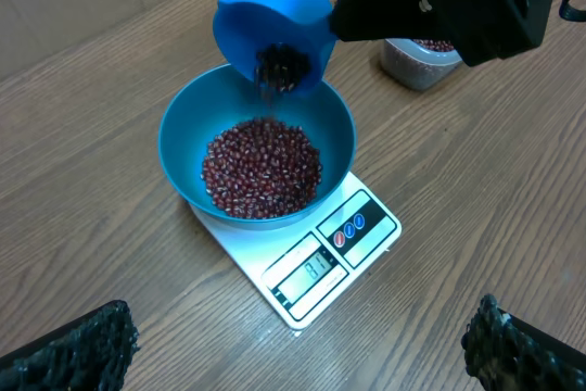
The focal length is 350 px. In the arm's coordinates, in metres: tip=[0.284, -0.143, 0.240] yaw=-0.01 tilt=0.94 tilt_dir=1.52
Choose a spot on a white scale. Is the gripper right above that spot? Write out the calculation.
White scale: pixel (302, 260)
Going straight down, the gripper lands at: (291, 364)
Error right in the picture ~ 0.008 m
Error up in the picture ~ 0.090 m
Picture right, in the arm's axes = (cos(yaw), sin(yaw)) = (cos(-0.01), sin(-0.01)) = (1.000, -0.010)
Picture up, in the arm's axes = (-sin(yaw), cos(yaw)) = (0.010, 1.000)
Move = error right * picture right + error up * picture up = 0.008 * (1.000, -0.010) + 0.090 * (0.010, 1.000) = (0.009, 0.090) m
New position = tip + move = (0.284, -0.143) + (0.009, 0.090) = (0.293, -0.053) m
Length of the move = sqrt(0.009**2 + 0.090**2) = 0.090 m
Lined up (within 0.02 m)? 0.090 >= 0.02, so no
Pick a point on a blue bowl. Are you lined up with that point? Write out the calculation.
Blue bowl: pixel (217, 102)
Going straight down, the gripper lands at: (291, 364)
Error right in the picture ~ -0.080 m
Error up in the picture ~ 0.232 m
Picture right, in the arm's axes = (cos(yaw), sin(yaw)) = (cos(-0.01), sin(-0.01)) = (1.000, -0.010)
Picture up, in the arm's axes = (-sin(yaw), cos(yaw)) = (0.010, 1.000)
Move = error right * picture right + error up * picture up = -0.080 * (1.000, -0.010) + 0.232 * (0.010, 1.000) = (-0.078, 0.233) m
New position = tip + move = (0.284, -0.143) + (-0.078, 0.233) = (0.206, 0.090) m
Length of the move = sqrt((-0.078)**2 + 0.233**2) = 0.246 m
Lined up (within 0.02 m)? 0.246 >= 0.02, so no
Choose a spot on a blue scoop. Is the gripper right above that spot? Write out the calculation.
Blue scoop: pixel (256, 23)
Going straight down, the gripper lands at: (291, 364)
Error right in the picture ~ -0.032 m
Error up in the picture ~ 0.202 m
Picture right, in the arm's axes = (cos(yaw), sin(yaw)) = (cos(-0.01), sin(-0.01)) = (1.000, -0.010)
Picture up, in the arm's axes = (-sin(yaw), cos(yaw)) = (0.010, 1.000)
Move = error right * picture right + error up * picture up = -0.032 * (1.000, -0.010) + 0.202 * (0.010, 1.000) = (-0.030, 0.202) m
New position = tip + move = (0.284, -0.143) + (-0.030, 0.202) = (0.254, 0.059) m
Length of the move = sqrt((-0.030)**2 + 0.202**2) = 0.204 m
Lined up (within 0.02 m)? 0.204 >= 0.02, so no
